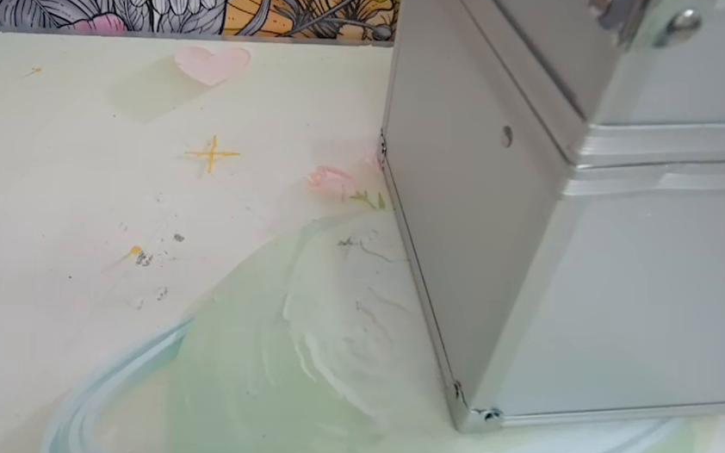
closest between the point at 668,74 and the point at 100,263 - The point at 668,74.
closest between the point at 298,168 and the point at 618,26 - The point at 618,26.
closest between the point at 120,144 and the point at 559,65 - The point at 559,65.
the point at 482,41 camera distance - 17.3 cm.
